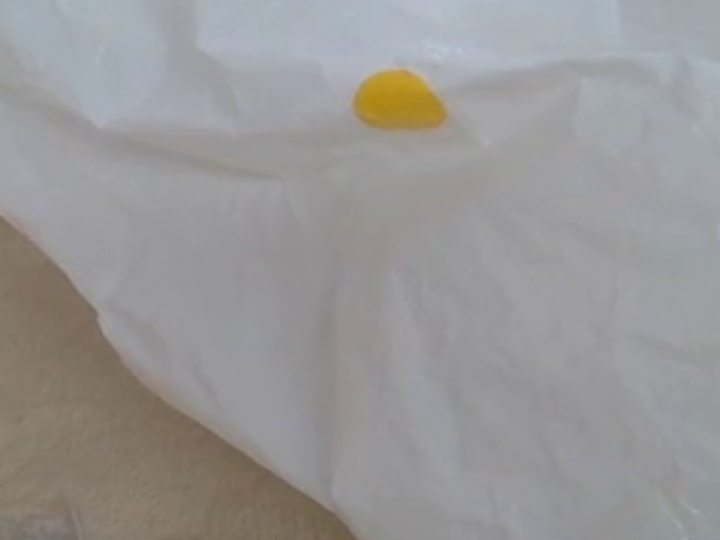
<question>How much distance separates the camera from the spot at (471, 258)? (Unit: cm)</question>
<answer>12.4 cm.</answer>
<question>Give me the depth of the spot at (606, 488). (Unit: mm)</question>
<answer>114 mm.</answer>
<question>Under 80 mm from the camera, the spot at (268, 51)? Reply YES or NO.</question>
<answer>NO.</answer>
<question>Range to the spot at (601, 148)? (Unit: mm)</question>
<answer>114 mm.</answer>
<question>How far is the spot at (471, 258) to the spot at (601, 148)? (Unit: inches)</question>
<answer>0.8 in.</answer>
